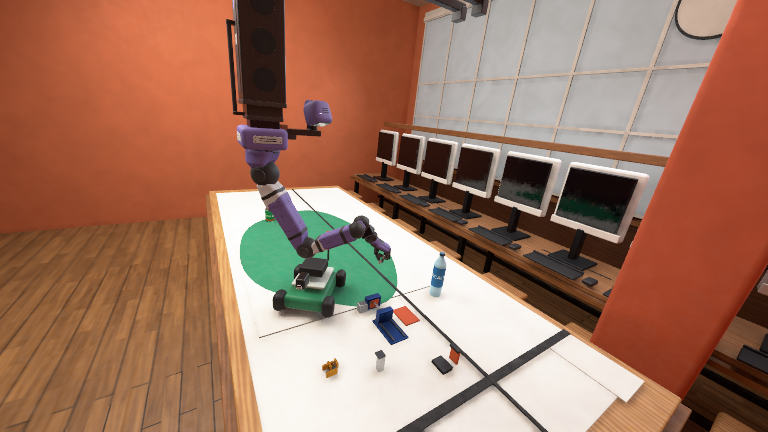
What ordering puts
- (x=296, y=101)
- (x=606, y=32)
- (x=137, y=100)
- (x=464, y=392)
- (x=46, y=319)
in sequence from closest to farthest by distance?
(x=464, y=392)
(x=46, y=319)
(x=606, y=32)
(x=137, y=100)
(x=296, y=101)

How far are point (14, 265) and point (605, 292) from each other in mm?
5614

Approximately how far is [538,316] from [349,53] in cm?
510.7

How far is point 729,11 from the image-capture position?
2257mm

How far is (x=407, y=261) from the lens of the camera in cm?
216.7

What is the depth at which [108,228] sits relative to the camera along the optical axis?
3.93 metres

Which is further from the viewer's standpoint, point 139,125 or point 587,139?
point 139,125

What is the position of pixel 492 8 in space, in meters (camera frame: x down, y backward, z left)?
(-3.023, -4.052, -1.580)

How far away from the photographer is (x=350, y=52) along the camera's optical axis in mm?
5023

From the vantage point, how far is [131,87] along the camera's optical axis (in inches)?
145.75

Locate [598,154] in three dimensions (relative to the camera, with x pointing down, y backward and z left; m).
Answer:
(-0.567, -2.567, -1.979)

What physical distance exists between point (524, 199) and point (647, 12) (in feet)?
6.90

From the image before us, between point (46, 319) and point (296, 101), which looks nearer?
point (46, 319)

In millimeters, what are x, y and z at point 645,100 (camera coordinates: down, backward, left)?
(-1147, -2762, -2596)

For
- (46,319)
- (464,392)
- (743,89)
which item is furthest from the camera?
(46,319)

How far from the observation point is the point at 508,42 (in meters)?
3.90

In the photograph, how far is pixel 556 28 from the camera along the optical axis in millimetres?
3370

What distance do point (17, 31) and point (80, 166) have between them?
1.52m

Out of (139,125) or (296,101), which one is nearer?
(139,125)

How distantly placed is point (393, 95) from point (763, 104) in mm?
5176

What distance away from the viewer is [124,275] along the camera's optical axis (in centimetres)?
296.7

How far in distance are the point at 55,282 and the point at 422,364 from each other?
12.258 feet

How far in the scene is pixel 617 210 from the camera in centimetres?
226.6
